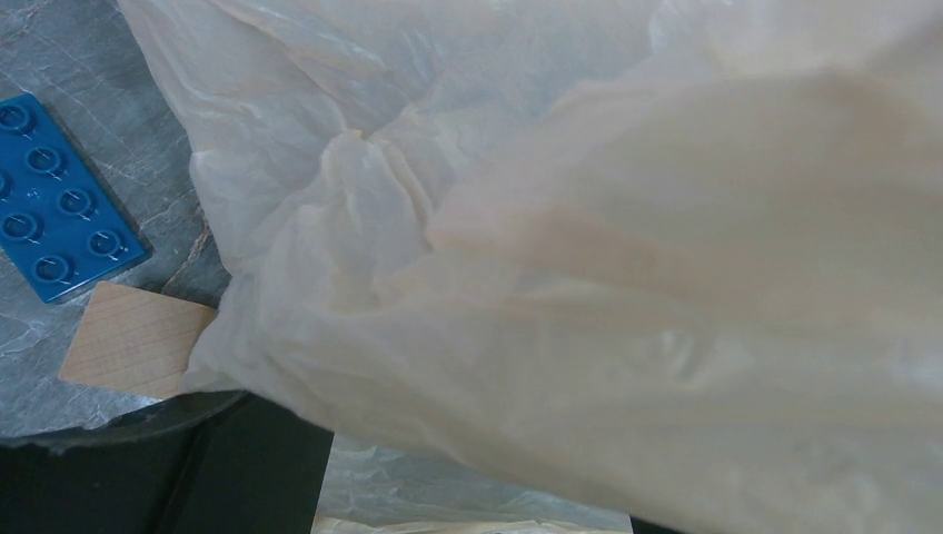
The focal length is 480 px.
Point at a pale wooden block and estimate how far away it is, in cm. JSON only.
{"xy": [133, 339], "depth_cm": 14.3}
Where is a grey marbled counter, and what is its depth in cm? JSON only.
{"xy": [156, 178], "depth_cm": 17.6}
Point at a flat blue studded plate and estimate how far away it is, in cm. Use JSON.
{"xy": [56, 200], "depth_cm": 15.5}
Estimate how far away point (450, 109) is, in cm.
19.2
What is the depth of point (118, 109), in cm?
17.5
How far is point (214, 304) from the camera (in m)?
0.177
